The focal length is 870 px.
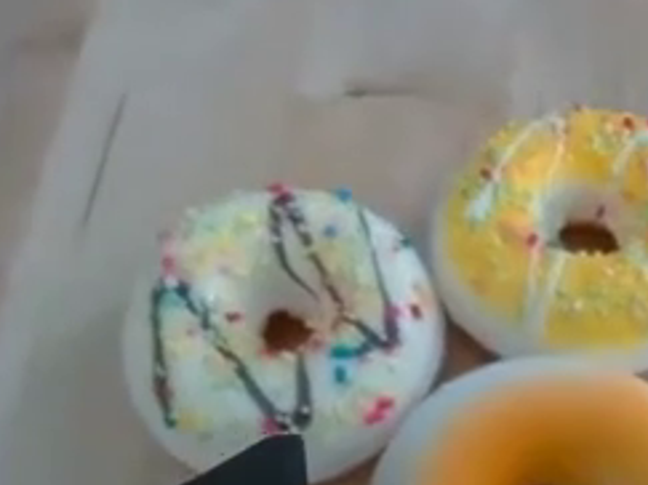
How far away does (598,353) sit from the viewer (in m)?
0.121

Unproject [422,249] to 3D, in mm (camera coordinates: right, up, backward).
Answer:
(18, -1, -155)

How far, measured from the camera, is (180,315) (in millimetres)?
132

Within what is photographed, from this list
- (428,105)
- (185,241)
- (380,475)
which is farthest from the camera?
(428,105)

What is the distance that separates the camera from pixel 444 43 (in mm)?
186

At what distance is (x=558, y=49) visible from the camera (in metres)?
0.180

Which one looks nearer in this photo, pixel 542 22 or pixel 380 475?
pixel 380 475

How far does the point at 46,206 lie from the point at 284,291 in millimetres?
63

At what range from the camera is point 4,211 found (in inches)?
6.95

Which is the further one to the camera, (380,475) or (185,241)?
(185,241)

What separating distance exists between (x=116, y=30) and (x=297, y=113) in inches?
1.90

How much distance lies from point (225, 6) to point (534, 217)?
9.8 cm

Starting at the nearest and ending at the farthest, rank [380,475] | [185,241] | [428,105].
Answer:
[380,475] < [185,241] < [428,105]

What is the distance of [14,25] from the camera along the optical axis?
208 mm

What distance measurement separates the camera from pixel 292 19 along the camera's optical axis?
0.647ft

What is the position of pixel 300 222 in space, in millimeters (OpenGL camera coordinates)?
(-3, 3, -139)

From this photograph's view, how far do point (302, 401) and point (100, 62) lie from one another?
10.5 centimetres

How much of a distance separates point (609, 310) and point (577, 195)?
2.4 centimetres

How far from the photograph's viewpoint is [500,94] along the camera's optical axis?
0.574ft

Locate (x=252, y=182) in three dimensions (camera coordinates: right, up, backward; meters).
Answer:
(-0.013, 0.011, -0.171)

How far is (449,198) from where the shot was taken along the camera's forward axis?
0.460 ft

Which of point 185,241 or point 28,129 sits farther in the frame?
point 28,129

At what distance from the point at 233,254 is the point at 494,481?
0.053 metres
